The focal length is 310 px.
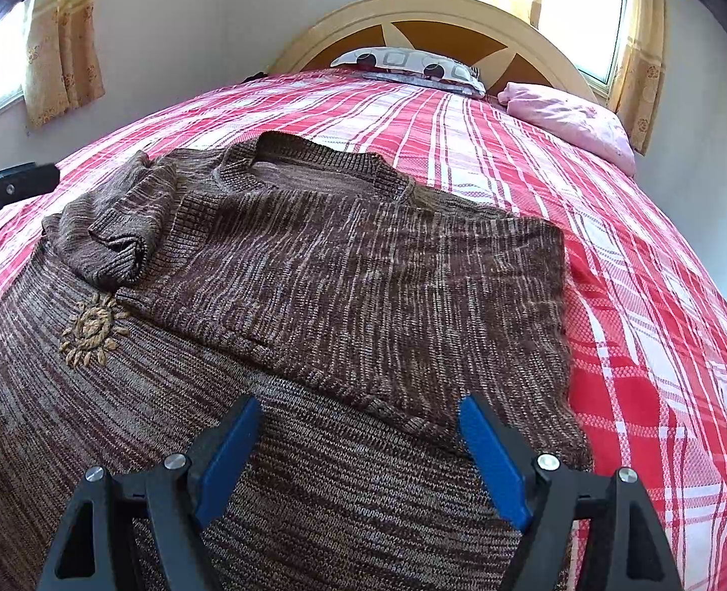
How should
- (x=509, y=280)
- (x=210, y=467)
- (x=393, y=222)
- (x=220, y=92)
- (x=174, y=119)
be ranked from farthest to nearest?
(x=220, y=92) → (x=174, y=119) → (x=393, y=222) → (x=509, y=280) → (x=210, y=467)

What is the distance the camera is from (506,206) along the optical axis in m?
0.260

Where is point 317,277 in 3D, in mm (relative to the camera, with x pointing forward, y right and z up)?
(156, -23, 9)

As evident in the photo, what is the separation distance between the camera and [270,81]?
0.897 metres

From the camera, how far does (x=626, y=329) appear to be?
0.163m

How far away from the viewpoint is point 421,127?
17.96 inches

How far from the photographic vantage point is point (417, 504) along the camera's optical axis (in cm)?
8.1

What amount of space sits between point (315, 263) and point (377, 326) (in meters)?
0.052

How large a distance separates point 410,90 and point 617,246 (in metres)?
0.855

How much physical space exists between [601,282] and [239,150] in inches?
13.99

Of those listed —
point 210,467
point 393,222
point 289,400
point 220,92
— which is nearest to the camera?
point 210,467

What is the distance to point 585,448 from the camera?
0.284 feet

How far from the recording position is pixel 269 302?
0.477ft

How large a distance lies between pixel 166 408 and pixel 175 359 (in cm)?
2.5

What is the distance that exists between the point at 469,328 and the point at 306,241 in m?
0.105

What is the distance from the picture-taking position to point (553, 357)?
12.4cm

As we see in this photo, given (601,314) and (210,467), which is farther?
(601,314)

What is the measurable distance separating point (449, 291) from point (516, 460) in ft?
0.337

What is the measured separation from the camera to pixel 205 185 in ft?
0.764

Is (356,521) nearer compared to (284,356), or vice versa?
(356,521)

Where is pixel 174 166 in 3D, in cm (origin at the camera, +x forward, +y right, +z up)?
(25.6, -19.4, 13.7)

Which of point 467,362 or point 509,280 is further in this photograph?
point 509,280

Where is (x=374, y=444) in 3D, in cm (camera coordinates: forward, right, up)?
(9.9, 0.4, -5.2)
